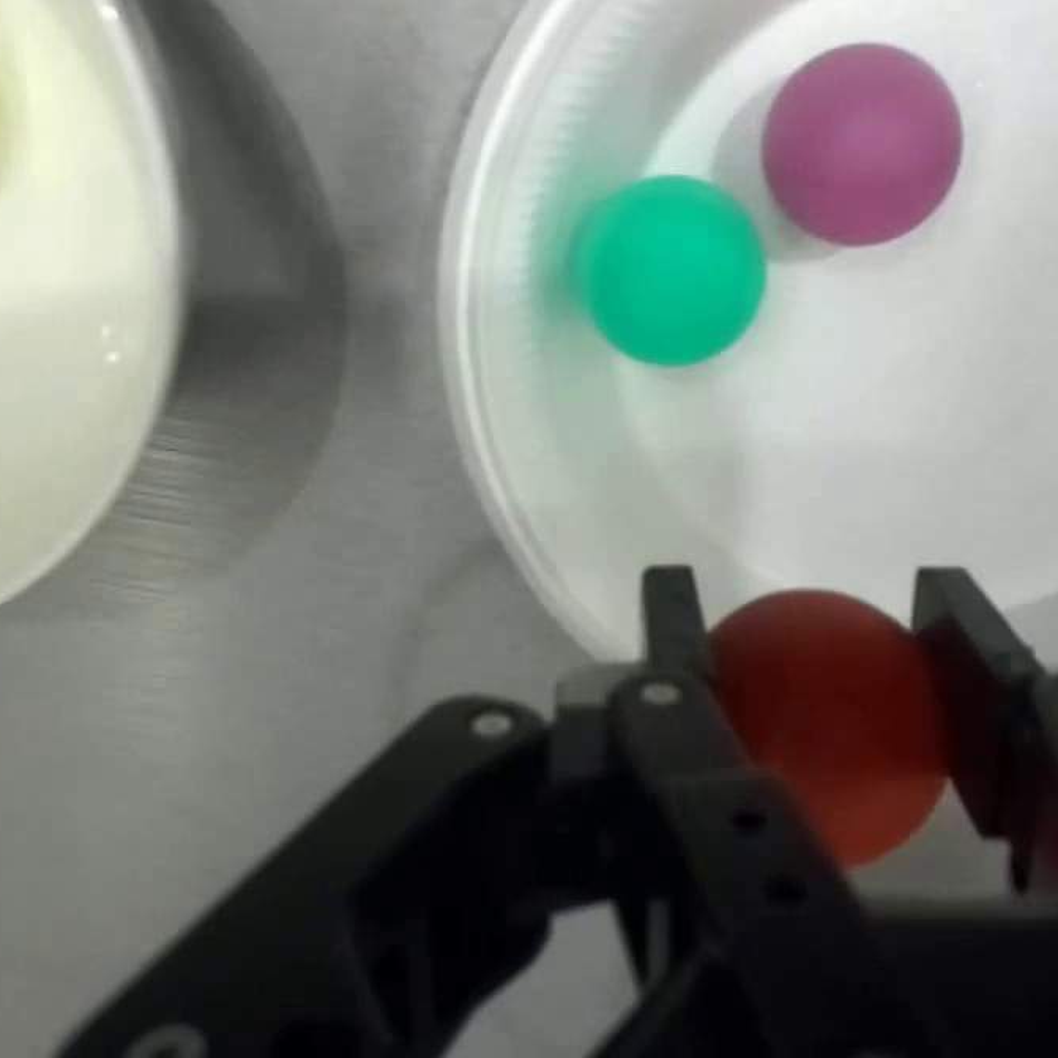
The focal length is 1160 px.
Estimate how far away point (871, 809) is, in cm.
14.9
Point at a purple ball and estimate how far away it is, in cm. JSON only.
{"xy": [866, 114], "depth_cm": 21.9}
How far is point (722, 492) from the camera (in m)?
0.292
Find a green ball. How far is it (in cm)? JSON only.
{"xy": [669, 248], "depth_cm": 24.1}
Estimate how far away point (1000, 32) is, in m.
0.250
